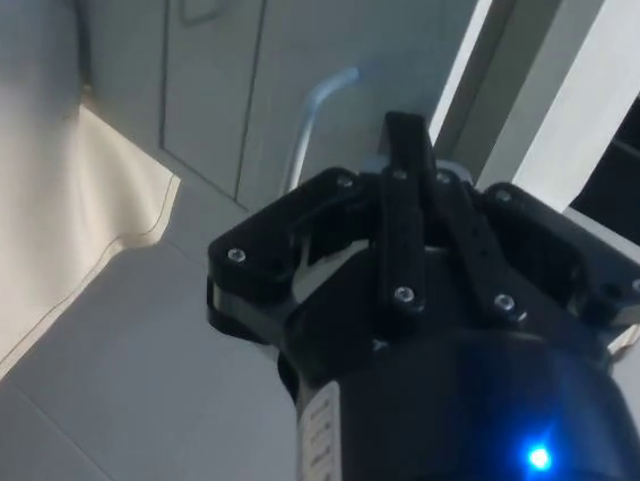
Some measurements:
What's the depth of the spot at x=53, y=163 in this frame?

0.56m

how far away is the spot at x=183, y=109 from the camera in this shot

0.48m

What is the direct line distance between the spot at x=200, y=443 and the spot at x=53, y=163?

0.85m

How far does the camera sit from the spot at x=262, y=381?

1.34m

Going by depth from the camera, is the spot at x=119, y=377 the nearer one relative to the spot at x=552, y=17? Return a boolean.

false

Please give distance of the spot at x=183, y=109 from the spot at x=552, y=17.

0.27m

